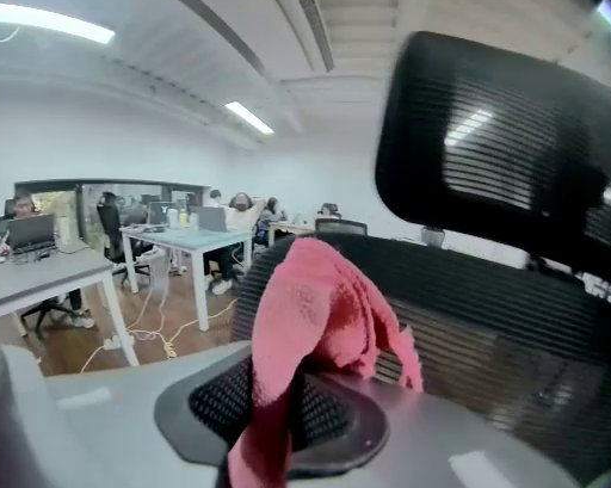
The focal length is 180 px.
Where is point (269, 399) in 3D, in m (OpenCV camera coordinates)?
(-0.015, 0.077, 0.070)

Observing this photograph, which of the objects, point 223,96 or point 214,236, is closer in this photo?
point 214,236

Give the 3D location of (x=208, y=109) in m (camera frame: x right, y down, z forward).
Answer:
(-1.633, -2.468, 2.523)

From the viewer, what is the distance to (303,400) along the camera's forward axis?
0.072 m

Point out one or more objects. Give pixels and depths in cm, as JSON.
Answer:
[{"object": "pink cloth", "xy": [304, 325], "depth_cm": 7.7}]

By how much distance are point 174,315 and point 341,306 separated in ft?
6.016

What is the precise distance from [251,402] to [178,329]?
1611 mm

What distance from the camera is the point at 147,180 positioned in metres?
2.289

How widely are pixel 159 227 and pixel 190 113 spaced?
7.184 feet

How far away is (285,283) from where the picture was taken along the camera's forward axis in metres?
0.088

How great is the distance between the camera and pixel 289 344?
0.076 meters

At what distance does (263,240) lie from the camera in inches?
120.31

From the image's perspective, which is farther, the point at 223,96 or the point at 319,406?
the point at 223,96

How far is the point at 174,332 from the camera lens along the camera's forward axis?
3.666ft

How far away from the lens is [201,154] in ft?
10.401

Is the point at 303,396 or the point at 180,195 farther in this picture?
the point at 180,195

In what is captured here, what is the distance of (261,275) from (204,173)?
163.72 inches

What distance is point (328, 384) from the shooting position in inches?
2.43
